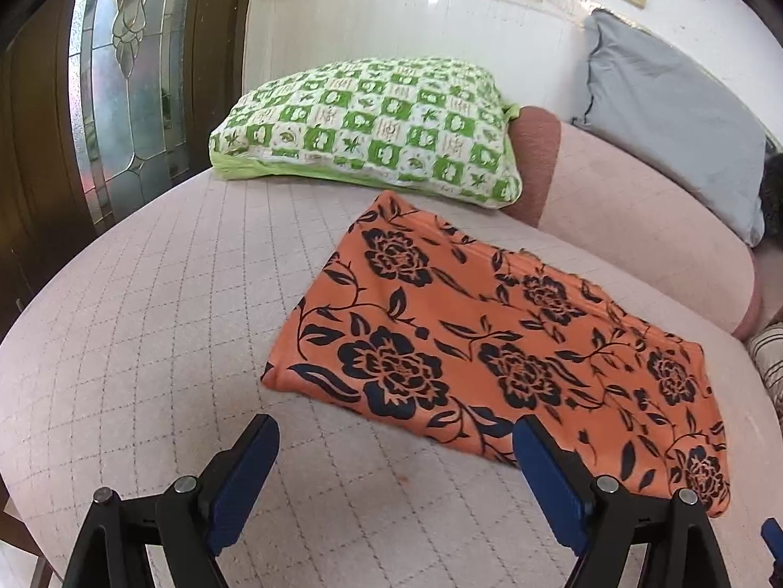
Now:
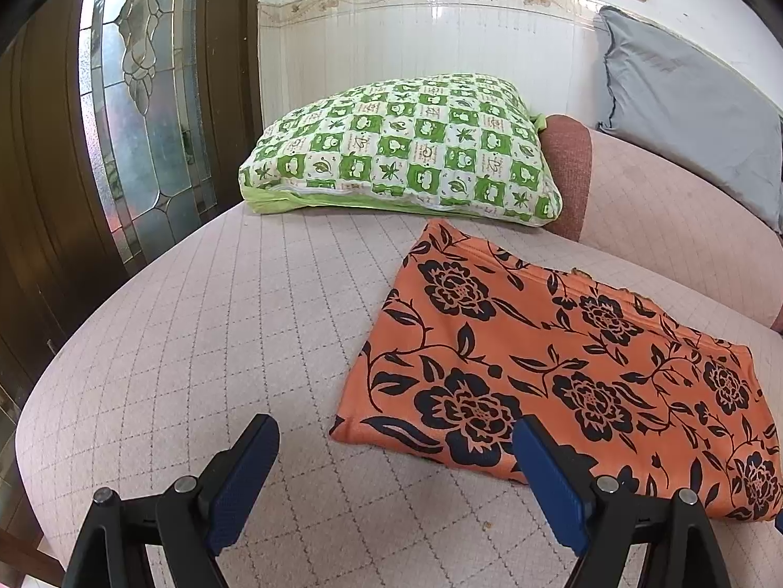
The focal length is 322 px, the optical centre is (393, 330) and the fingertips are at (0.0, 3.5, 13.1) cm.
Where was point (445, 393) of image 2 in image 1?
[369, 347]
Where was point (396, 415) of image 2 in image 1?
[319, 364]
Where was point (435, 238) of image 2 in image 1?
[383, 208]
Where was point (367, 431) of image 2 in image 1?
[292, 377]
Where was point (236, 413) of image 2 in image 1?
[181, 361]
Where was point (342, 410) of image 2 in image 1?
[272, 357]
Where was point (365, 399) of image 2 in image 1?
[293, 348]
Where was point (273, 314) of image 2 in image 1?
[225, 272]
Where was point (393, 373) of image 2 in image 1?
[322, 326]
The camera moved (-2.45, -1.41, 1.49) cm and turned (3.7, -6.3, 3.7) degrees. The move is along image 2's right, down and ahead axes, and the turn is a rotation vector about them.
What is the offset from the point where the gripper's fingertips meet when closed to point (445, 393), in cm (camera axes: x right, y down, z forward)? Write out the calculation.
Match in image 1: (369, 347)
Lens distortion: small
With the camera's turn undone = (369, 347) rotated by (-3.7, 6.3, -3.7) degrees = (406, 368)
Shift in x = 406 − 445 = -39 px
Pixels from centre = 406 − 393 = 13 px
Depth = (focal length × move right − pixels from centre × move ahead) / shift = (322 × (-2.45) − 13 × 1.49) / (-39) = (-788.9 − 19.37) / (-39) = -808.27 / (-39) = 20.7 cm
Right of the camera ≈ 3.5 cm
Down from the camera ≈ 4.2 cm
Offset = (right, down, depth) − fingertips = (3.5, 4.2, 20.7) − (0.0, 3.5, 13.1) = (3.5, 0.7, 7.6) cm
Is that point where the fingertips would close? no
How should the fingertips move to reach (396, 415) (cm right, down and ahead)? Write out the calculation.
Match in image 1: (319, 364)
Lens distortion: small
With the camera's turn undone = (319, 364) rotated by (-3.7, 6.3, -3.7) degrees = (358, 388)
Shift in x = 358 − 396 = -38 px
Pixels from centre = 358 − 393 = -35 px
Depth = (focal length × move right − pixels from centre × move ahead) / shift = (322 × (-2.45) − (-35) × 1.49) / (-38) = (-788.9 − (-52.15)) / (-38) = -736.75 / (-38) = 19.4 cm
Right of the camera ≈ 0.2 cm
Down from the camera ≈ 5.3 cm
Offset = (right, down, depth) − fingertips = (0.2, 5.3, 19.4) − (0.0, 3.5, 13.1) = (0.2, 1.8, 6.3) cm
Is that point where the fingertips would close? no
